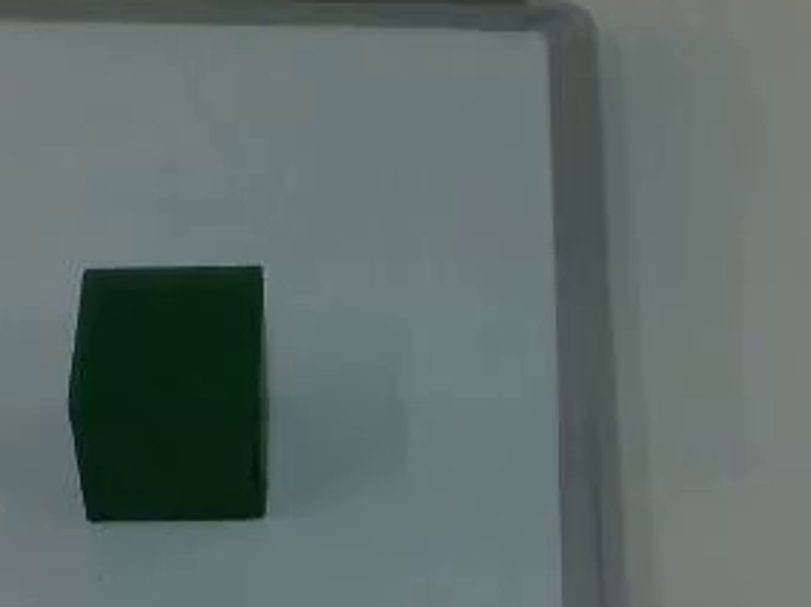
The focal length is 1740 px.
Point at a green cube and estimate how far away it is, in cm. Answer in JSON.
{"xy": [164, 396], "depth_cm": 43.4}
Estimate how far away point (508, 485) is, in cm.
47.5
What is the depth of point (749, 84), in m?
0.590
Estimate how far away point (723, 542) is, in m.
0.463
